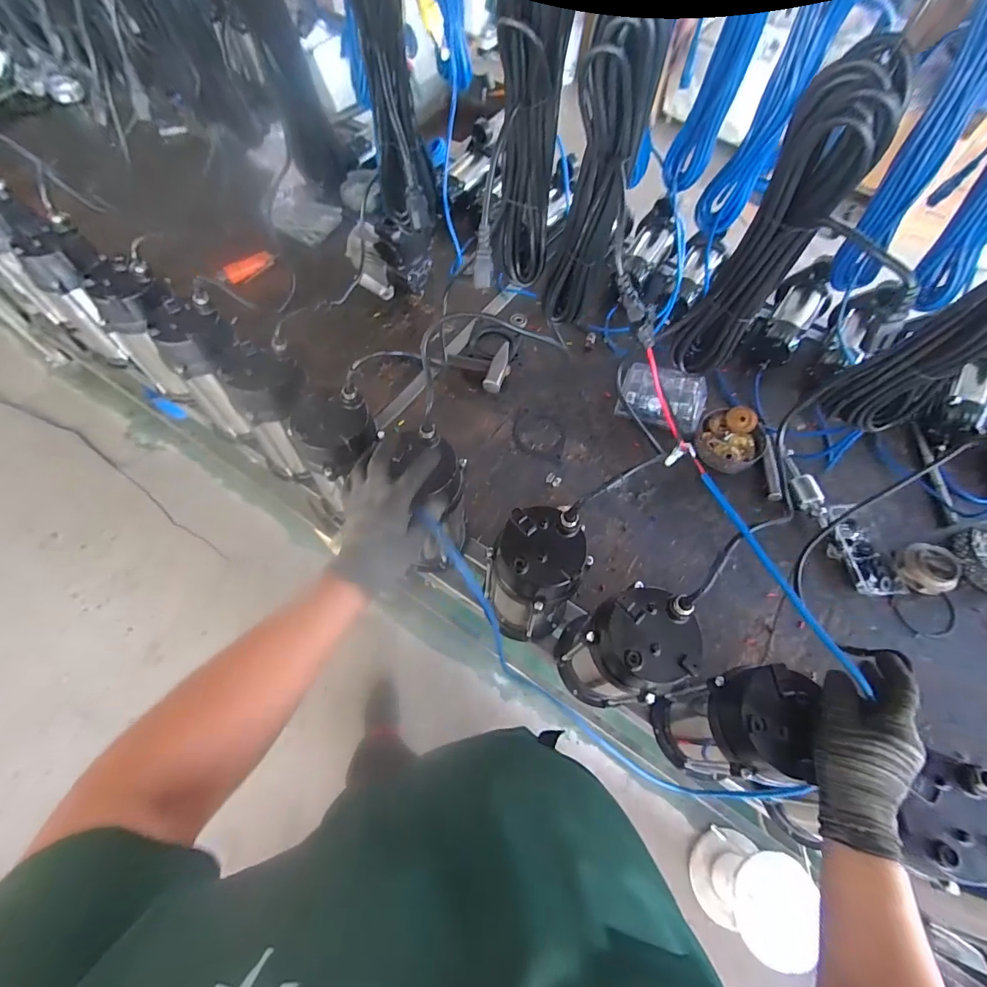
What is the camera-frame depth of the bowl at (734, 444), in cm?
93.7
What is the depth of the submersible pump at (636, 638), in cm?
62.7
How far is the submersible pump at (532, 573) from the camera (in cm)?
67.0
